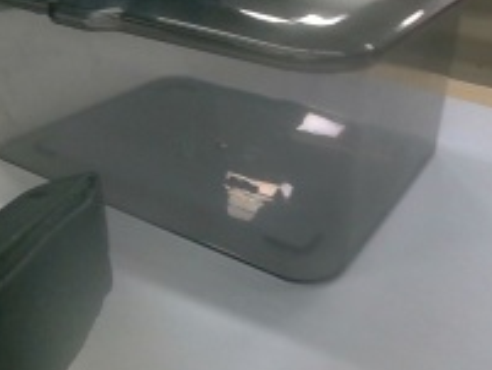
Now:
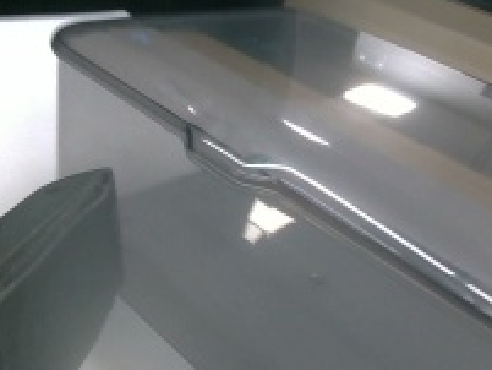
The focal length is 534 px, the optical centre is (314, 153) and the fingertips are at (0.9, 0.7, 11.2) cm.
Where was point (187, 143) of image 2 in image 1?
[50, 15]
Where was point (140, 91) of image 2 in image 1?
out of view
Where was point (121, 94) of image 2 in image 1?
out of view
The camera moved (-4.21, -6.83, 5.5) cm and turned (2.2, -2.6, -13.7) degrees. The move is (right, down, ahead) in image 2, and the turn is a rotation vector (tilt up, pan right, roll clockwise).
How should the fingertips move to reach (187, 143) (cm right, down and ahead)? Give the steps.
In image 1: (50, 15)
Lens distortion: small
Corrected for the turn = (50, 15) rotated by (-2.2, 2.6, 13.7) degrees = (118, -15)
Parallax in y = -15 - 143 = -158 px
Pixels from centre = -15 - 153 = -168 px
Depth = (focal length × move down - pixels from centre × move ahead) / parallax = (534 × (-6.83) - (-168) × 5.5) / (-158) = (-3647.22 - (-924)) / (-158) = -2723.22 / (-158) = 17.2 cm
Right of the camera = (x - centre x) × depth / focal length = (187 - 314) × 17.2 / 534 = -4.1 cm
Down from the camera = (y - centre y) × depth / focal length = (143 - 153) × 17.2 / 534 = -0.3 cm
Offset = (right, down, depth) - fingertips = (-4.1, -0.3, 17.2) - (0.9, 0.7, 11.2) = (-5.0, -1.0, 6.0) cm
If I closed now, would that point be between the fingertips? no
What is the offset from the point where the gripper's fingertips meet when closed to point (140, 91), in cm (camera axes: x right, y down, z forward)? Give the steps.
In image 1: out of view, so can't triangulate
Estimated depth ≈ 18.6 cm
Right of the camera = (x - centre x) × depth / focal length = (140 - 314) × 18.6 / 534 = -6.1 cm
Down from the camera = (y - centre y) × depth / focal length = (91 - 153) × 18.6 / 534 = -2.2 cm
Offset = (right, down, depth) - fingertips = (-6.1, -2.2, 18.6) - (0.9, 0.7, 11.2) = (-7.0, -2.9, 7.4) cm
If I closed now, would that point be between the fingertips? no
